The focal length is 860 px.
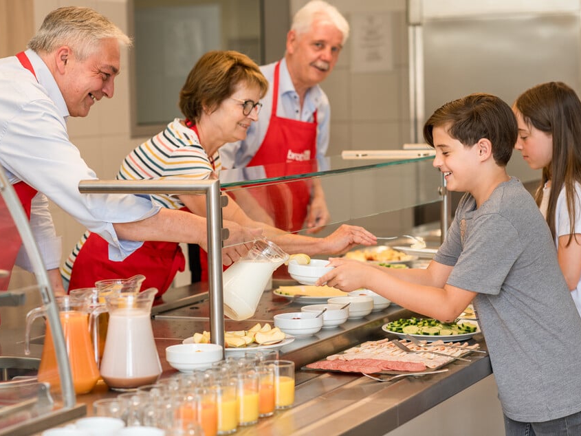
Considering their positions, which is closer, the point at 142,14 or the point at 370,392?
the point at 370,392

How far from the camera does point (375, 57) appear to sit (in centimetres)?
529

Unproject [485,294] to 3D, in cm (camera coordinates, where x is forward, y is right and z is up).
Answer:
(207, 47, -18)

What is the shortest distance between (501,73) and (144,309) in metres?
3.74

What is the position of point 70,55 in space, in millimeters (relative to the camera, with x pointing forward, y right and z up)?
(2082, -531, 392)

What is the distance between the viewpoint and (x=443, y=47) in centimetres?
509

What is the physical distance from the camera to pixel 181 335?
2.13 metres

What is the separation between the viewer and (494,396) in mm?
2469

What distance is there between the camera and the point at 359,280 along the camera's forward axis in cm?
201

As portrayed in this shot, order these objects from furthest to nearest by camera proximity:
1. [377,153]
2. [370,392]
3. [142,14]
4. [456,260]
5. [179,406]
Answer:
[142,14] → [377,153] → [456,260] → [370,392] → [179,406]

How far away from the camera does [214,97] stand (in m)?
2.56

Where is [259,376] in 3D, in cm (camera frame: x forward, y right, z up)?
(167, -6, -31)

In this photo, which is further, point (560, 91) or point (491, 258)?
point (560, 91)

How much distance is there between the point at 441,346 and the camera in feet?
7.56

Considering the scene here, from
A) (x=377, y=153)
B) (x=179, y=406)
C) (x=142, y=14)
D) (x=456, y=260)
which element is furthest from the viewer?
(x=142, y=14)

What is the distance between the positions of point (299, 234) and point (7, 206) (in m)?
1.08

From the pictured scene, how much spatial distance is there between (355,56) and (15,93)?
3.62 metres

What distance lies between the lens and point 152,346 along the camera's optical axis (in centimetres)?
171

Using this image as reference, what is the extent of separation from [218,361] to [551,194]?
3.95ft

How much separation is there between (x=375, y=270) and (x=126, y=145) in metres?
2.66

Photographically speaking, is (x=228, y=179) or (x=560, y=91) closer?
(x=228, y=179)

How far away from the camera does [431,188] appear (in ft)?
9.53

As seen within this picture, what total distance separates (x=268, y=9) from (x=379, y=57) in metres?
0.81
